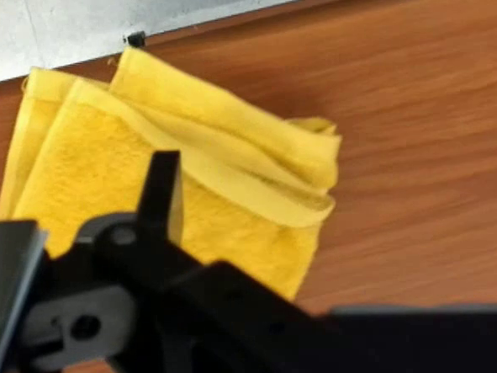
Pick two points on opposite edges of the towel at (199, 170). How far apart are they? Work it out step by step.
True span ≈ 18.1 cm
Endpoints: (13, 137), (330, 194)
Apparent span = √((330 - 13)² + (194 - 137)²) = 322 px
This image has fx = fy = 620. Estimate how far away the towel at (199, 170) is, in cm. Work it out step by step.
Distance from the camera = focal length · true span / apparent span = 620 · 18.1 / 322 = 34.9 cm
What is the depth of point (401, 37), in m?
0.352
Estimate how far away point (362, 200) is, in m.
0.374
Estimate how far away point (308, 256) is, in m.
0.343
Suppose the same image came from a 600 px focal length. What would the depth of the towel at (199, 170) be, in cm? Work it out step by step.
Distance from the camera = focal length · true span / apparent span = 600 · 18.1 / 322 = 33.7 cm
